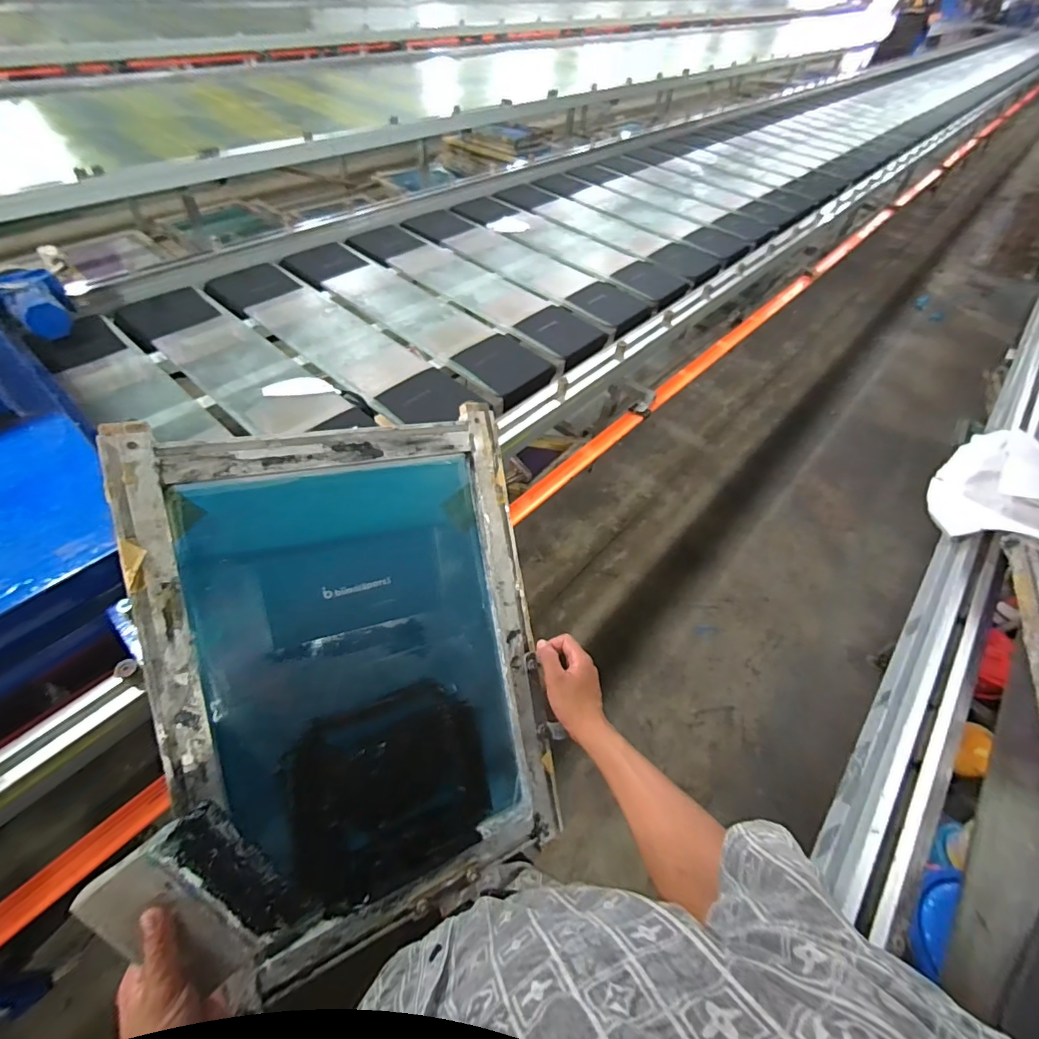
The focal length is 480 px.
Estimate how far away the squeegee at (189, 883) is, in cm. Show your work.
Opposite edges: (129, 962), (250, 845)
Real span ≈ 12.9 cm
Span in pixels = √((250 − 129)² + (962 − 845)²) = 168 px
Depth = focal length × real span / span in pixels = 480 × 12.9 / 168 = 36.9 cm
